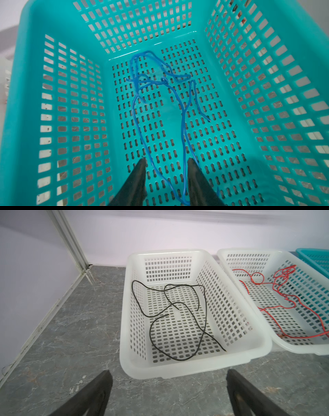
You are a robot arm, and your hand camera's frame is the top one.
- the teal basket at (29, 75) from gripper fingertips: 0.150 m
